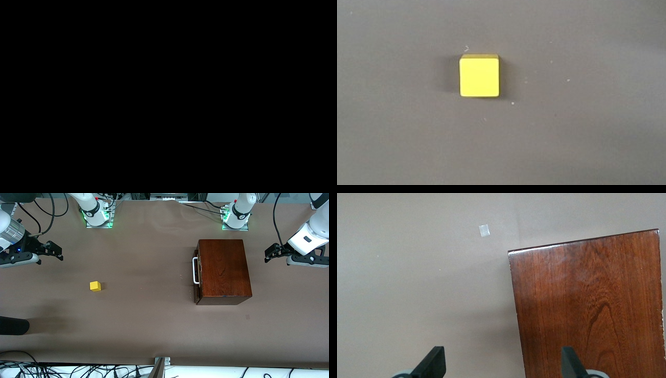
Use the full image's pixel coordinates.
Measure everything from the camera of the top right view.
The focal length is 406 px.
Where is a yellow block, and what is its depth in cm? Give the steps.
Location: (478, 77)
Edges: (458, 75), (501, 75)
Size in pixels = 501 - 458 = 43 px
True size ≈ 5.4 cm
Distance from the camera = focal length * true size / size in pixels = 406 * 5.4 / 43 = 51.0 cm
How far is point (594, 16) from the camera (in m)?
0.55
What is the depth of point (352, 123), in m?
0.58
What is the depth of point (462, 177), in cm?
58.4
